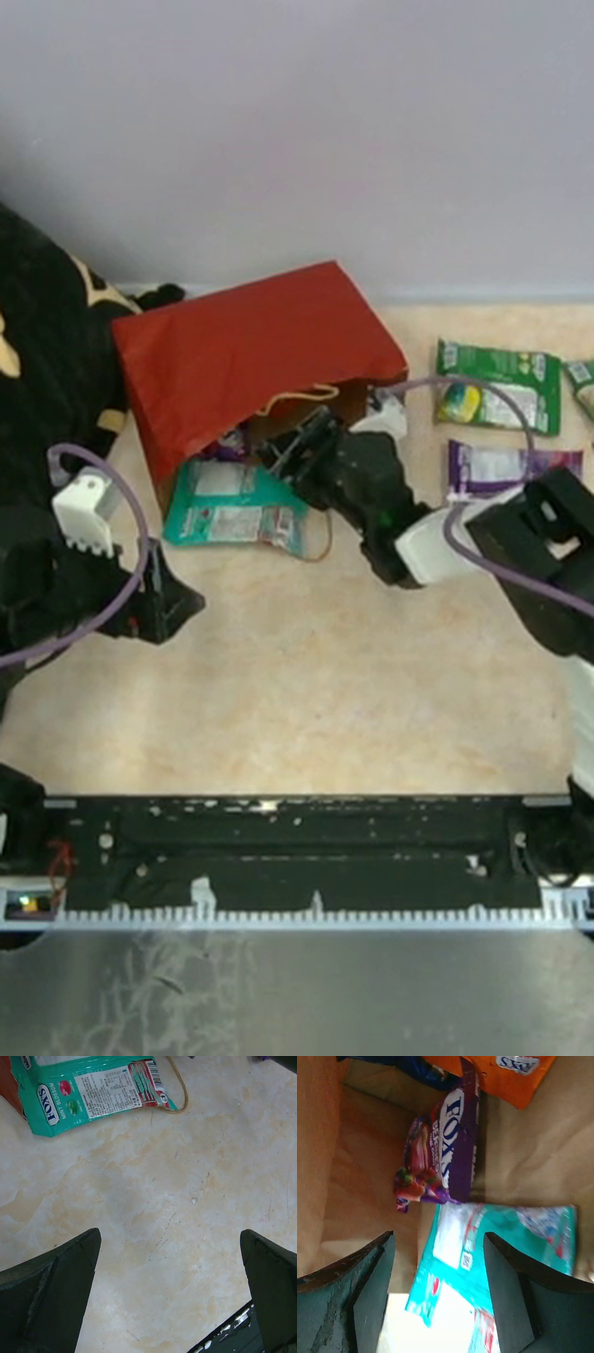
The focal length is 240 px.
end effector lateral offset to the teal packet @ (91, 1090) (inches; count left as positive): +3.4
forward gap from the fingertips along the gripper's pointing direction to the teal packet @ (91, 1090) (inches): 7.0
